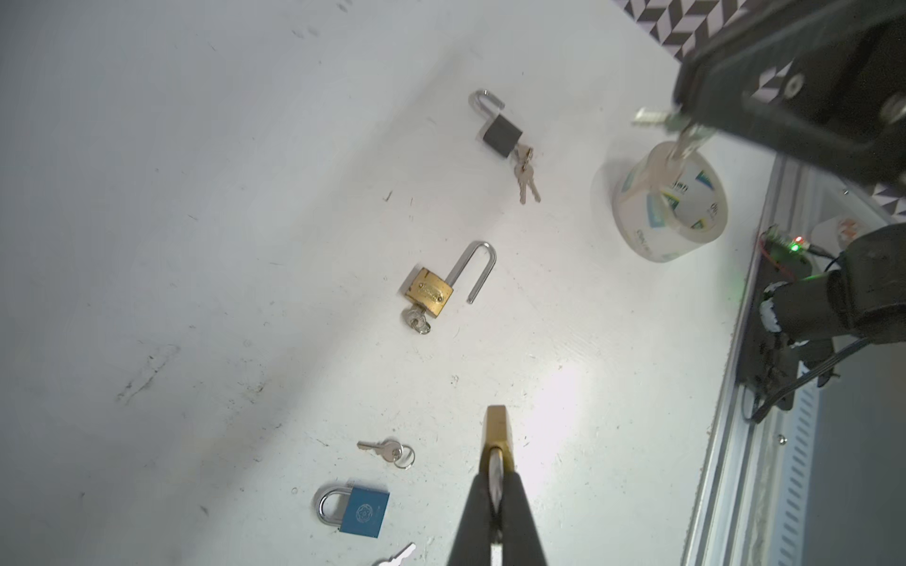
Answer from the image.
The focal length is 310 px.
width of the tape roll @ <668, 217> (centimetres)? 11.1 cm.
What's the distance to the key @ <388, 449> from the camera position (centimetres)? 22.1 cm.
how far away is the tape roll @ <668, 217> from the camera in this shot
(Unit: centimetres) 29.3 cm.
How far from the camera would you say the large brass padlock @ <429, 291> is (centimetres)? 24.6 cm.
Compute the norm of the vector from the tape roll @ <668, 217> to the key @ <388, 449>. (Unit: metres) 0.301 m.
